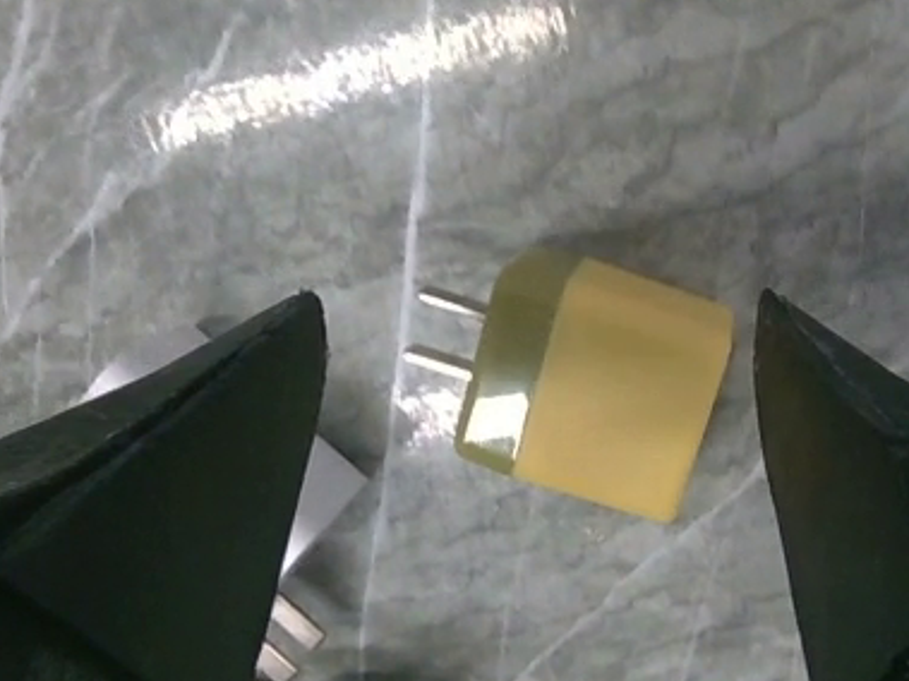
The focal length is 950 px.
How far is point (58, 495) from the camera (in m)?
0.075
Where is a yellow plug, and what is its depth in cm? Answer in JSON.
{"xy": [593, 375], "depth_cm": 17.2}
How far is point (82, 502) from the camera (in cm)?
7.7
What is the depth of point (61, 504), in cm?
7.5
